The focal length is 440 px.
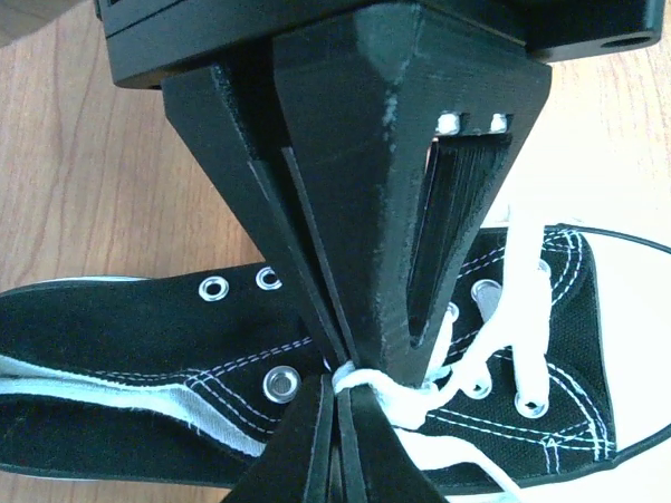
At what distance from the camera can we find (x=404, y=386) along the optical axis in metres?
0.10

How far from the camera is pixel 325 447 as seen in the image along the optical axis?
2.61 inches

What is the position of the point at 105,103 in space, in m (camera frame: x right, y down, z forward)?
(-0.101, -0.065, 0.189)

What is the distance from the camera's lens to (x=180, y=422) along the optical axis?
11.8 cm

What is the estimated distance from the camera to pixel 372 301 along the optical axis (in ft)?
0.25

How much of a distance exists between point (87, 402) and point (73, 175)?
0.11 metres

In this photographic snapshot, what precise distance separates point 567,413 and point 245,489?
111mm

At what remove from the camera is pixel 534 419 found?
5.15 inches

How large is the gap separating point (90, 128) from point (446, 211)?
0.16 meters

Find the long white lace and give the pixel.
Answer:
[398, 400]

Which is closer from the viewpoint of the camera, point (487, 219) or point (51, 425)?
point (51, 425)

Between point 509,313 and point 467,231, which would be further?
point 509,313

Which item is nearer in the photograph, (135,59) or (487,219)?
(135,59)

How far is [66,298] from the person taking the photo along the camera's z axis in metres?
0.13

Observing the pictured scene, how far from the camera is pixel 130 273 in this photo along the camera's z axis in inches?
6.68

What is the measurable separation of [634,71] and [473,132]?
18.9 cm

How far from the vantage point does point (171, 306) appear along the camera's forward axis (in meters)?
0.13

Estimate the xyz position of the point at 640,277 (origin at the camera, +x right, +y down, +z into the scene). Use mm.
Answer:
(94, 8, 134)
